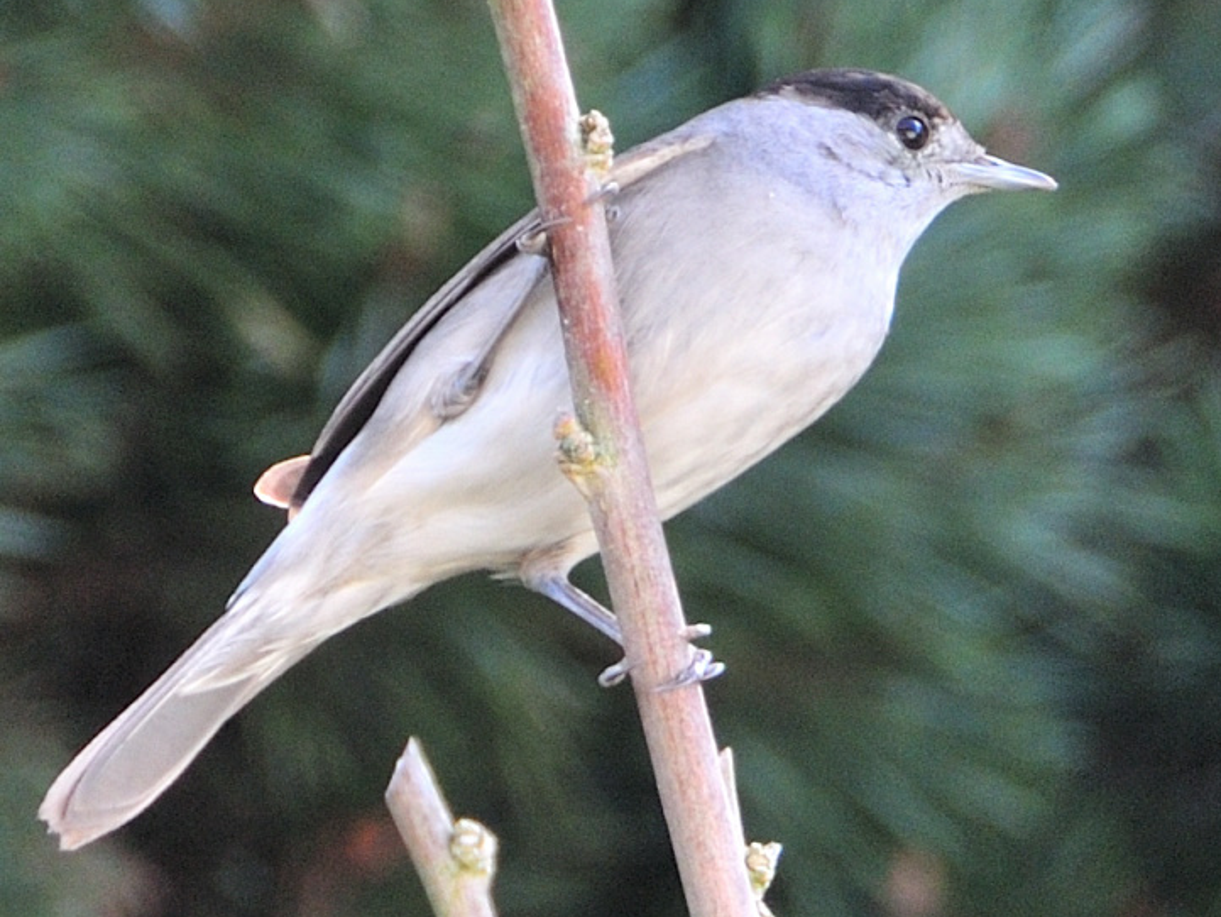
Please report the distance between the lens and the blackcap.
Maybe 352 millimetres.
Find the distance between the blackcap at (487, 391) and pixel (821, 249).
Roughly 39 millimetres in a straight line.
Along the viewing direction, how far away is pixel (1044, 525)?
About 391 millimetres.
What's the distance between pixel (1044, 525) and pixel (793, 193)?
I get 56 millimetres.
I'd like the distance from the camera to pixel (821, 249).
Roughly 356 millimetres.
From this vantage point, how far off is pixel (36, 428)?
I'd estimate 361 millimetres.
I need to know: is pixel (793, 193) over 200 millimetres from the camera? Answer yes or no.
Yes.
